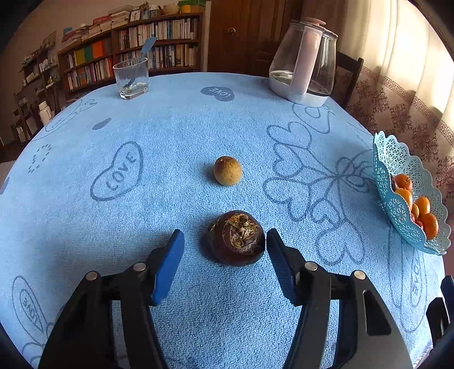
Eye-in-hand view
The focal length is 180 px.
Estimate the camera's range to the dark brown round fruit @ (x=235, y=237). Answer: 0.109 meters.
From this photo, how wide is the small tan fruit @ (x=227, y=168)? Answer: 0.025 meters.
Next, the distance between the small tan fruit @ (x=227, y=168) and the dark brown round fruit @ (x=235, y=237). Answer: 0.063 meters.
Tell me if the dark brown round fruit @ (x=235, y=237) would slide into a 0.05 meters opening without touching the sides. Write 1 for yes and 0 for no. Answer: 1
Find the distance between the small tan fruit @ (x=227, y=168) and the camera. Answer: 0.149 meters.
